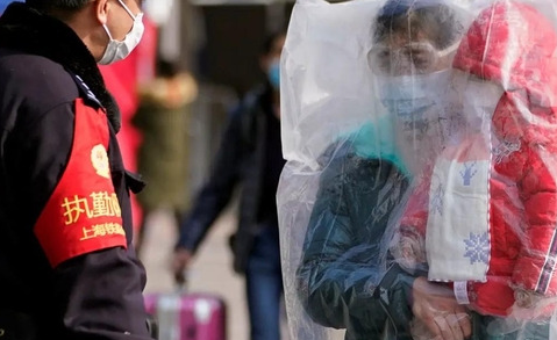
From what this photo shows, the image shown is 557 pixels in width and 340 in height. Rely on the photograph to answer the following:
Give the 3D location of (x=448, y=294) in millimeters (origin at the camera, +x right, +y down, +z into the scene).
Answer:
(364, 267, 5726)

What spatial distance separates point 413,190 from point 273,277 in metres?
5.26

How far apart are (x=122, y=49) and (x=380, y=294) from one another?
792 mm

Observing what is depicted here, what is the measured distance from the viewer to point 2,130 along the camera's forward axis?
5.14 metres

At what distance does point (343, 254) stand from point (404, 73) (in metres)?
0.45

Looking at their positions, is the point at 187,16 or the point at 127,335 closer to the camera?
the point at 127,335

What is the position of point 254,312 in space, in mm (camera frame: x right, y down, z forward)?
(-102, 598, 11167)

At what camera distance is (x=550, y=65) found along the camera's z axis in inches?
228

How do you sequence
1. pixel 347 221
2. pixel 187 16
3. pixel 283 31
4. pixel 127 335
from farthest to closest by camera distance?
pixel 187 16
pixel 283 31
pixel 347 221
pixel 127 335

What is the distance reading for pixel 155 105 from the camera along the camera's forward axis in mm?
23462

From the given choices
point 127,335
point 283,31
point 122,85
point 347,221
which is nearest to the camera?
point 127,335

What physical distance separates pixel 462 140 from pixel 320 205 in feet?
1.85

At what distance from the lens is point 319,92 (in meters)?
6.47

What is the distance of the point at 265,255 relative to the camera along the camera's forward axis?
11.1 m

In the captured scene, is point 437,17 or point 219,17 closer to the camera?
point 437,17

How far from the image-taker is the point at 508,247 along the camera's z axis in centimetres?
563

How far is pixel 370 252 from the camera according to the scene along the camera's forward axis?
20.0ft

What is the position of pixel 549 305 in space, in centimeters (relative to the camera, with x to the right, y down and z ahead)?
(57, 29, 565)

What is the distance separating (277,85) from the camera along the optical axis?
11.3 m

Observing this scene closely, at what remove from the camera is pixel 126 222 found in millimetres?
5566

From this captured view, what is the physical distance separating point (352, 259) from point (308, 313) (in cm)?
24

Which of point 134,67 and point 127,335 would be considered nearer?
point 127,335

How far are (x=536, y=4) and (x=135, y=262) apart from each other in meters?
1.21
